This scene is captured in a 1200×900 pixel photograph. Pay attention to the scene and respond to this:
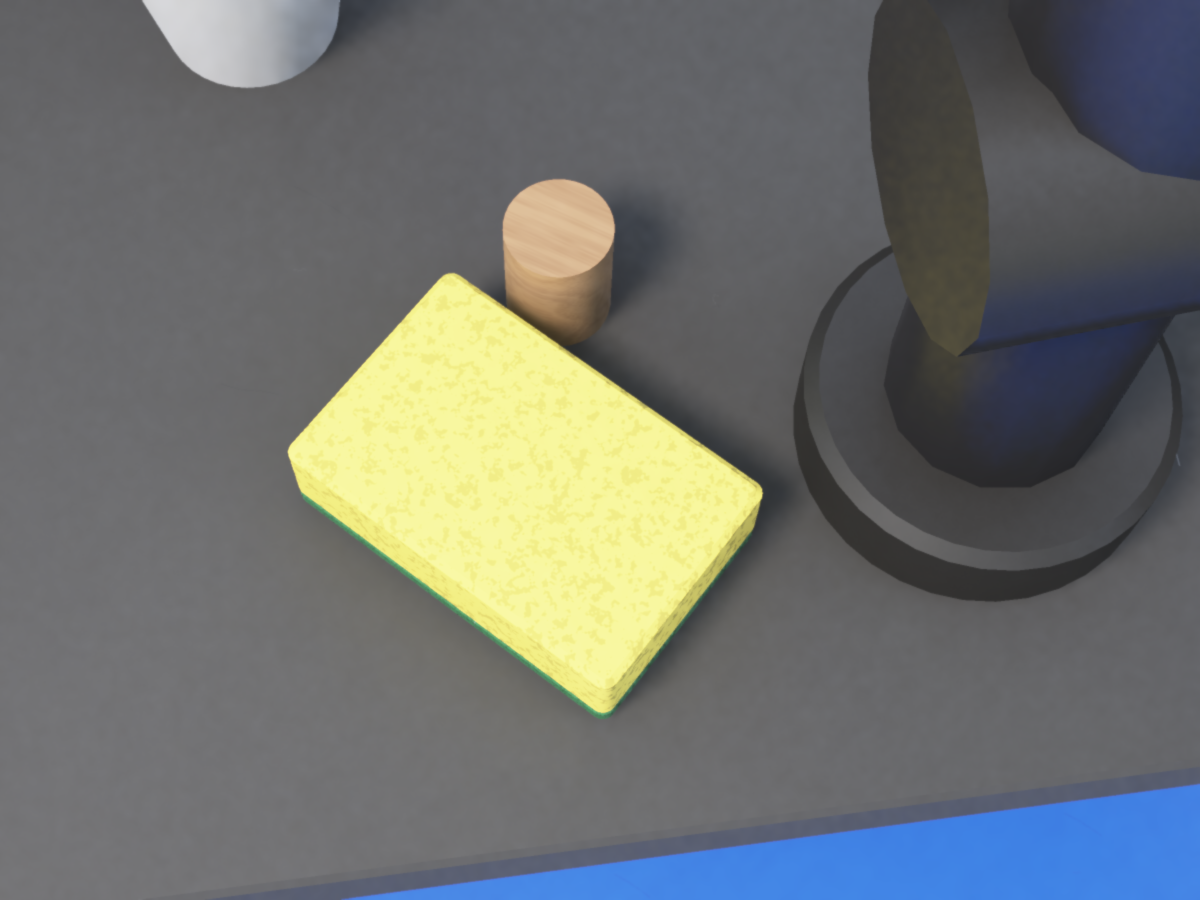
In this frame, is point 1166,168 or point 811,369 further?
point 811,369

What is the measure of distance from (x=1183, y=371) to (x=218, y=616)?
0.299 meters

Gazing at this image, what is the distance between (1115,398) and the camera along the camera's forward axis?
0.509 meters

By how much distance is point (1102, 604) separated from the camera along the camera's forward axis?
574 millimetres

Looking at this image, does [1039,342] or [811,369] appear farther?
[811,369]

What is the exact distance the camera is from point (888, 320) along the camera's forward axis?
0.569 meters

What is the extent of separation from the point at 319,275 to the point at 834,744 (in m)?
0.212

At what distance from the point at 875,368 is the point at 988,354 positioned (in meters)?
0.081

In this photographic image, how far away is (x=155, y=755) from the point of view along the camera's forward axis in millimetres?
551

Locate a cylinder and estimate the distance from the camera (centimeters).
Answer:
(559,259), 56.4 centimeters

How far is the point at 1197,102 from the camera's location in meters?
0.380

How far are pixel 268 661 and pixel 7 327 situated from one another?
13.6 cm

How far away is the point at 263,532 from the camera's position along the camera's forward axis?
0.577 m

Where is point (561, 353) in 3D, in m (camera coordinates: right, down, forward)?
(-0.011, -0.028, 0.564)

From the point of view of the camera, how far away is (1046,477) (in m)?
0.548

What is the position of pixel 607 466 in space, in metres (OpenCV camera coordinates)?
(0.002, 0.005, 0.551)

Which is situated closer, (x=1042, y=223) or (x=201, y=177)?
(x=1042, y=223)

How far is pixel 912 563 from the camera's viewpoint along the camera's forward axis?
55.6cm
